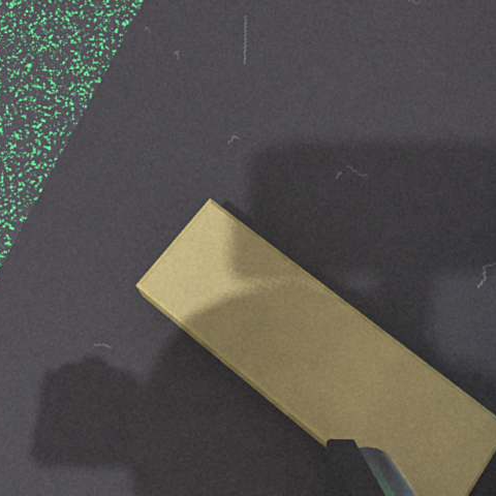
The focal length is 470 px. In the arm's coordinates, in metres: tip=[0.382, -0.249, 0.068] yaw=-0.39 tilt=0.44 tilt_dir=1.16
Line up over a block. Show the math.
Block: pixel (318, 354)
Where the gripper would land: (158, 437)
Error right in the picture ≈ 0.043 m
Error up in the picture ≈ 0.024 m
Picture right, in the arm's axes = (cos(yaw), sin(yaw)) = (cos(-0.39), sin(-0.39)) = (0.925, -0.380)
Picture up, in the arm's axes = (-sin(yaw), cos(yaw)) = (0.380, 0.925)
Move = error right × picture right + error up × picture up = 0.043 × (0.925, -0.380) + 0.024 × (0.380, 0.925) = (0.049, 0.006) m
New position = tip + move = (0.382, -0.249) + (0.049, 0.006) = (0.431, -0.243) m
Distance to move = √(0.049² + 0.006²) = 0.049 m
Lined up before moving (within 0.02 m)? 0.049 ≥ 0.02, so no
